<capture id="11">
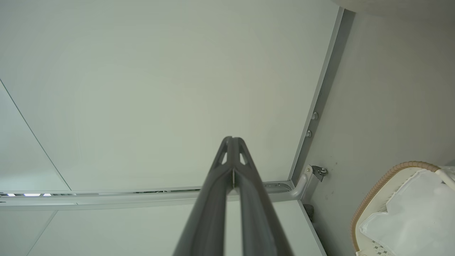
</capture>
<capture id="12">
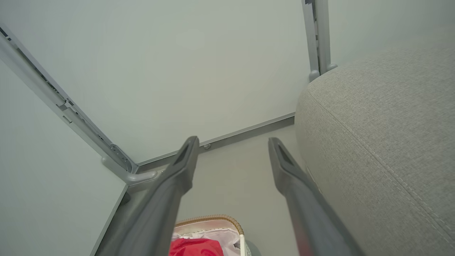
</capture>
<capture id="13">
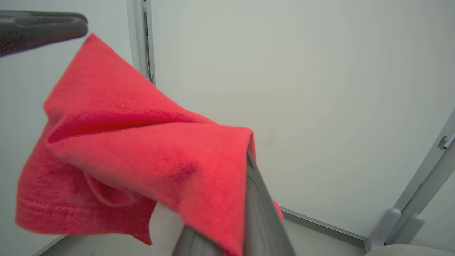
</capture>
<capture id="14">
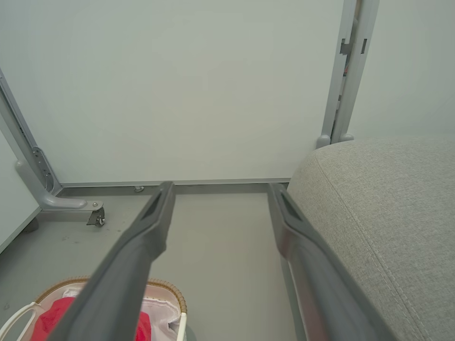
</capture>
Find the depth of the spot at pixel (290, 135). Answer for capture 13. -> 585 mm
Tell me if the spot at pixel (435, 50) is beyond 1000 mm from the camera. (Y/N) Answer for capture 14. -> N
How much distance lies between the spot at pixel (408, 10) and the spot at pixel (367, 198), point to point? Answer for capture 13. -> 536 mm
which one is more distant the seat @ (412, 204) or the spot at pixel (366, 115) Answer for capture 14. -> The spot at pixel (366, 115)
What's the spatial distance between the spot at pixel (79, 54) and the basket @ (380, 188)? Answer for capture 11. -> 880 mm
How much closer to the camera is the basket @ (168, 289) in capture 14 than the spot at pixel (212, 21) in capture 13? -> 139 mm
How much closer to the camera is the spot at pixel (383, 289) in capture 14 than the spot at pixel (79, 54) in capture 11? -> 285 mm
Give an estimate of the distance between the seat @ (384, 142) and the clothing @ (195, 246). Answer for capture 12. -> 415 mm
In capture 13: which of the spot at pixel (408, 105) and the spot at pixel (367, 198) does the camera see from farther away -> The spot at pixel (367, 198)
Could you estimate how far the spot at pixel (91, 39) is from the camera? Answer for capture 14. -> 579 mm
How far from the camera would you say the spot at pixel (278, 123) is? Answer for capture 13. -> 587 mm
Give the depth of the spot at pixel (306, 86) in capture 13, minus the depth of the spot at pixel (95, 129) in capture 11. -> -140 mm
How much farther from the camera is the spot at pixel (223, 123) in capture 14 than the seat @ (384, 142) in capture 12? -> 488 mm
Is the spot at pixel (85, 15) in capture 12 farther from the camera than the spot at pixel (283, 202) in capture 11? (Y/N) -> N
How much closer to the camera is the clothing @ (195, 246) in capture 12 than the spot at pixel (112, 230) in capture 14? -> 339 mm
